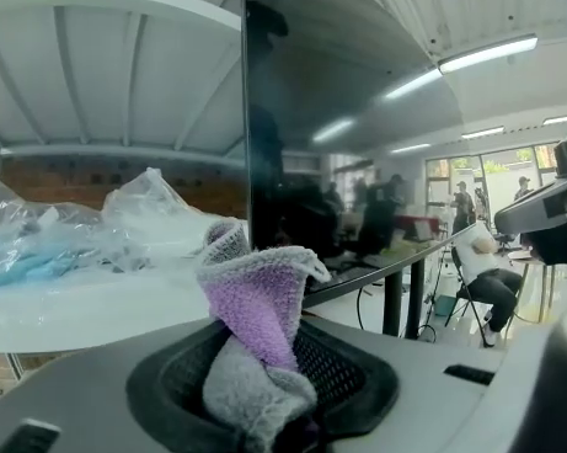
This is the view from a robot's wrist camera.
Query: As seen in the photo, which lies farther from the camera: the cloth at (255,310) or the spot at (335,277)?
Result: The spot at (335,277)
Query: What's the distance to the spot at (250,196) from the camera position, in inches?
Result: 5.2 in
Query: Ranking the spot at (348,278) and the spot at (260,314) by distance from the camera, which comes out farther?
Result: The spot at (348,278)
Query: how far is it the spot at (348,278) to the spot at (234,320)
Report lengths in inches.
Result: 5.9 in
